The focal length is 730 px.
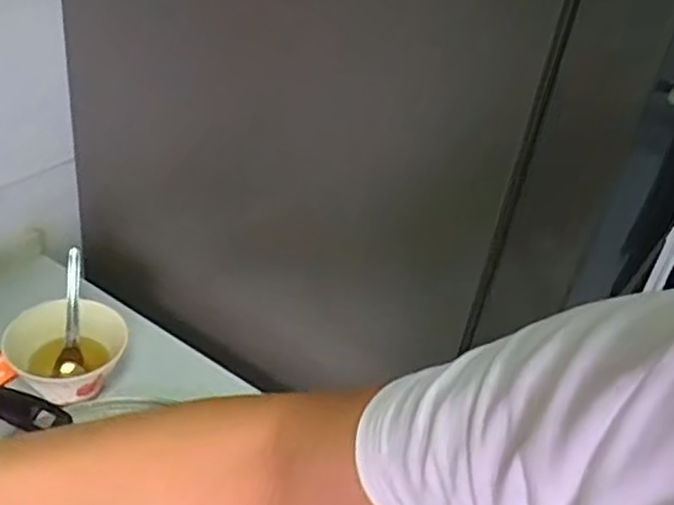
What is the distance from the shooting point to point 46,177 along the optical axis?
960mm

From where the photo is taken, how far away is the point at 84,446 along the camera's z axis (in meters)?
0.39

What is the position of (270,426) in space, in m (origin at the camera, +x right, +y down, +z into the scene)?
(-0.036, 0.094, 0.389)

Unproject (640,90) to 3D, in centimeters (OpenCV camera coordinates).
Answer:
(35.4, -18.9, 86.2)

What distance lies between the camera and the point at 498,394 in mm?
277

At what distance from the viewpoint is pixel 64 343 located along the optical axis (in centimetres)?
80.3

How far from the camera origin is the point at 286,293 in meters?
0.94

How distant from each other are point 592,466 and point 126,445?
25.2 cm

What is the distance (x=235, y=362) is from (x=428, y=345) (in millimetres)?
235

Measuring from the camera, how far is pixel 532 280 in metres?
1.21

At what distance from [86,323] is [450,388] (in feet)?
2.01

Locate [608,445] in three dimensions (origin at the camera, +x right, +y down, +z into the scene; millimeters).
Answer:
(85, 61, 232)

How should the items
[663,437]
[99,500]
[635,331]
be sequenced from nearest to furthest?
[663,437]
[635,331]
[99,500]

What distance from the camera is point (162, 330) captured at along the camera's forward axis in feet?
2.90

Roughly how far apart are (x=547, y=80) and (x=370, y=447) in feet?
1.09

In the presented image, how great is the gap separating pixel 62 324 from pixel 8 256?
0.591ft

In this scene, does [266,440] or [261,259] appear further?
[261,259]

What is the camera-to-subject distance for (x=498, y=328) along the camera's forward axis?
4.155 feet

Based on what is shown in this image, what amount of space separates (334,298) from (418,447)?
57.0 centimetres

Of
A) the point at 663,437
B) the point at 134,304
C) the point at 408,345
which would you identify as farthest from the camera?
the point at 134,304

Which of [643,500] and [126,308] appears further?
[126,308]

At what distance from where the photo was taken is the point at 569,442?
0.24 meters

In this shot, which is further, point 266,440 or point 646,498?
point 266,440
